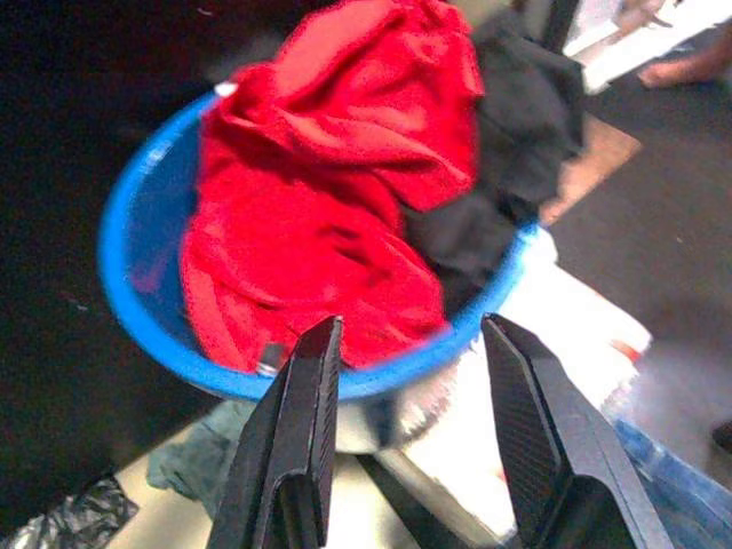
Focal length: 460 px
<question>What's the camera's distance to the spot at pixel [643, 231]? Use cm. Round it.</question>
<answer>89 centimetres</answer>
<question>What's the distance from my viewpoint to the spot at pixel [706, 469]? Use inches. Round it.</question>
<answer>26 inches</answer>
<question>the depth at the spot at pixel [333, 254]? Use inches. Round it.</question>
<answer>13 inches</answer>
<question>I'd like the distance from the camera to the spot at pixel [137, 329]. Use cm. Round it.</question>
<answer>26 centimetres</answer>
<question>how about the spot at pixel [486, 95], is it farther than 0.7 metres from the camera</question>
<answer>no</answer>
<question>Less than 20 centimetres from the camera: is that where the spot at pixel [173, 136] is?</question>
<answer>no</answer>
